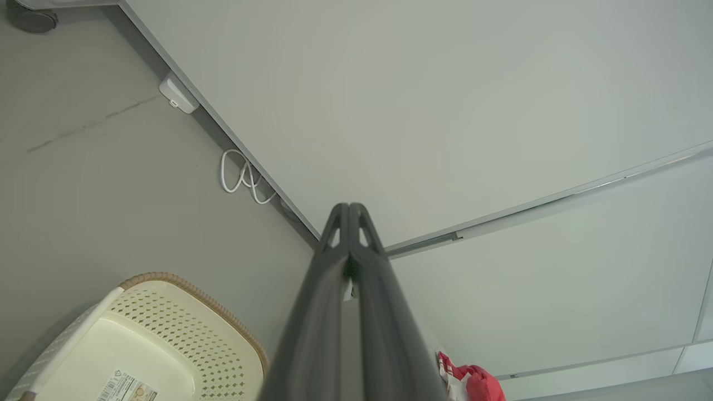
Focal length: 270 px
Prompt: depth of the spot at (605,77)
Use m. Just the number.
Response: 0.579

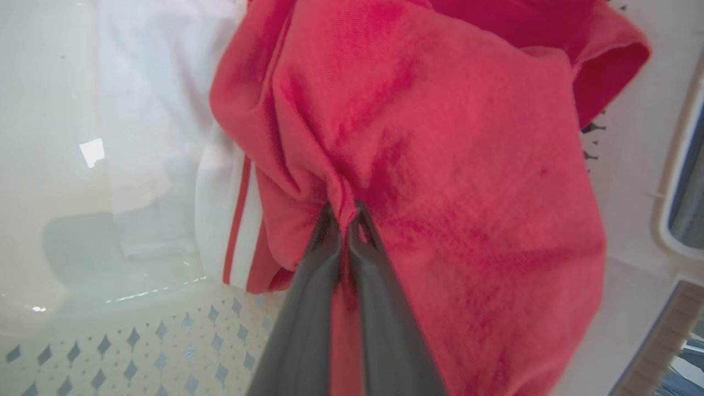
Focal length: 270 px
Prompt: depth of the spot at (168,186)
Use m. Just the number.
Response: 0.141

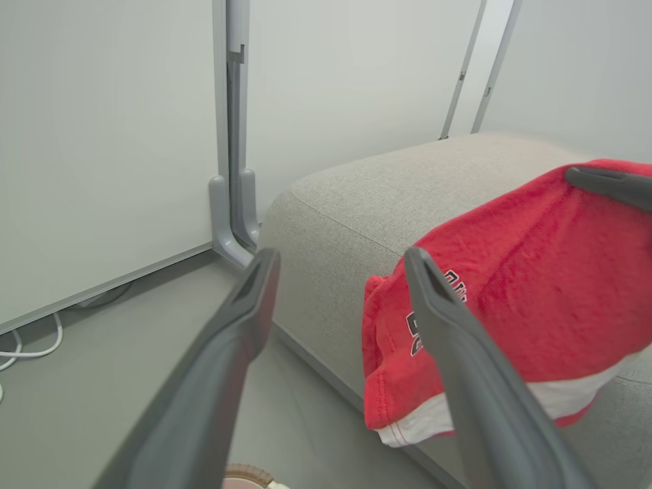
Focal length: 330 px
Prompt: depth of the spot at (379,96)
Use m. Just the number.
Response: 1.009

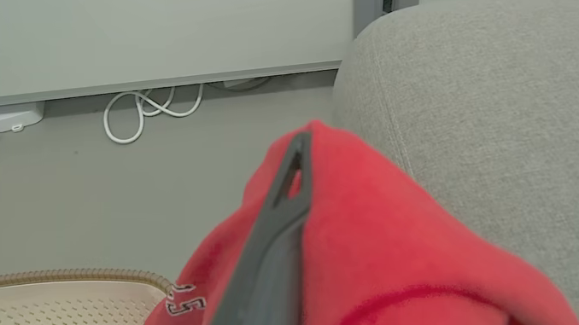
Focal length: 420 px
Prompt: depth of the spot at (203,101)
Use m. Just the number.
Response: 0.879

